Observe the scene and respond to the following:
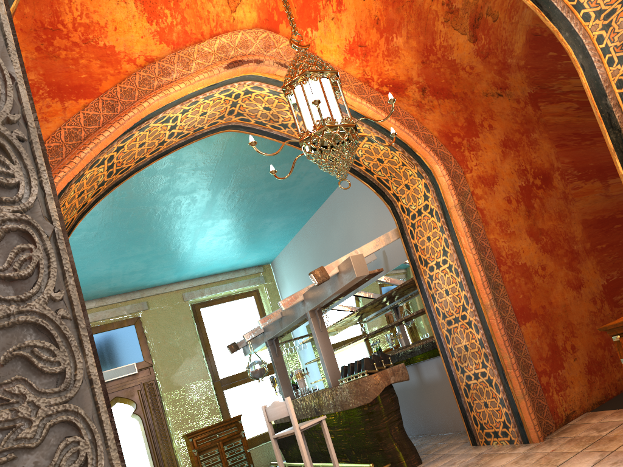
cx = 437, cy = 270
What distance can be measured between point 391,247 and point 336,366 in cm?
200

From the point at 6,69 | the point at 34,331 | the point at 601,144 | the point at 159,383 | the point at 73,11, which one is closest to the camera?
the point at 34,331

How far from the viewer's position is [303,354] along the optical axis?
472 inches

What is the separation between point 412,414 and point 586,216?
4202mm

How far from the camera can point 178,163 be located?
248 inches

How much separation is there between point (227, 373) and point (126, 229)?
4768 mm

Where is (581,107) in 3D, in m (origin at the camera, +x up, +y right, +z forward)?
(2.41, 2.09, 7.63)

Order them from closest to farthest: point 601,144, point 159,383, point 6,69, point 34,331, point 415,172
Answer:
1. point 34,331
2. point 6,69
3. point 415,172
4. point 601,144
5. point 159,383

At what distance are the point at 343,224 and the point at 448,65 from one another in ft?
12.2

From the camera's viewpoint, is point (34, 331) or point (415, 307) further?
point (415, 307)

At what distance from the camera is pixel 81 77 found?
4115 millimetres

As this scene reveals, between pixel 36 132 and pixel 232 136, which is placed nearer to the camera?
pixel 36 132

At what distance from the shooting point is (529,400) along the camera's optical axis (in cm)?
544

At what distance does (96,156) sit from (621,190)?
6.41 m

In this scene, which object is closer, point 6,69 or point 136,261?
point 6,69

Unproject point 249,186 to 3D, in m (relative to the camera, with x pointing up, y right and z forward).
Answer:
(1.25, -2.80, 7.68)

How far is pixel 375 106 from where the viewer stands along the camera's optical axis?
5.52m

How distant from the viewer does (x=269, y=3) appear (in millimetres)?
4884

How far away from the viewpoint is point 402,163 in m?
6.03

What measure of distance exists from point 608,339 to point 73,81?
6060 mm

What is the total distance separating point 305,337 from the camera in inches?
460

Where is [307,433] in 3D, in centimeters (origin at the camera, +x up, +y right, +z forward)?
(-252, -195, 802)

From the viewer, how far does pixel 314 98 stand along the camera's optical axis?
3.49 m
